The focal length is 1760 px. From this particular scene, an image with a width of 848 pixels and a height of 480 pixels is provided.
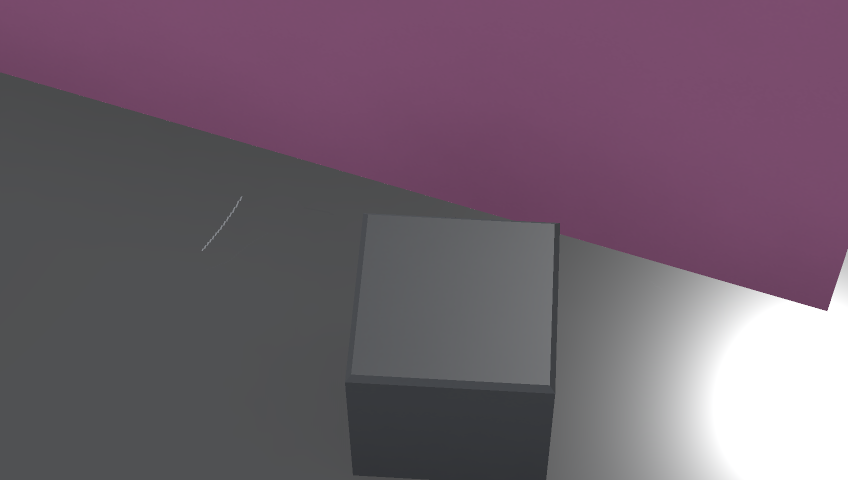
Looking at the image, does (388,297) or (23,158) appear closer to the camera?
(388,297)

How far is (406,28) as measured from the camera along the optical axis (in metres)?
0.346

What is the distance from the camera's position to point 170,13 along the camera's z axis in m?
0.370

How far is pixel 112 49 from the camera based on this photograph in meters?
0.388

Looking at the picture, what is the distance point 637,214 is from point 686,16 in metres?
0.062

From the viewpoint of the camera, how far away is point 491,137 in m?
0.364

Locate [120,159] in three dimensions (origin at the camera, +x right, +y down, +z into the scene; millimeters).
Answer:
(-68, -18, 396)

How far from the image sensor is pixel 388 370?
31.9cm

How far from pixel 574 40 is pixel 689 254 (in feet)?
0.209

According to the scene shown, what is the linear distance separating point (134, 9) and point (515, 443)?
0.409 ft

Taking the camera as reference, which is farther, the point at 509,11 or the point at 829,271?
the point at 829,271

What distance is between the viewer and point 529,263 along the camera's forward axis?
332 millimetres

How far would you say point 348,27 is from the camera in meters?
0.353

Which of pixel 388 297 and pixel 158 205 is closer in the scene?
pixel 388 297

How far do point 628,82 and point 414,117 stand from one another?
5.3 centimetres

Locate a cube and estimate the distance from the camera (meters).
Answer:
(453, 348), 0.321 meters

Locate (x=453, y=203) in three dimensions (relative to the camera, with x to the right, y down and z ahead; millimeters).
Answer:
(7, -8, 388)

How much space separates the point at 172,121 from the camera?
0.402 m
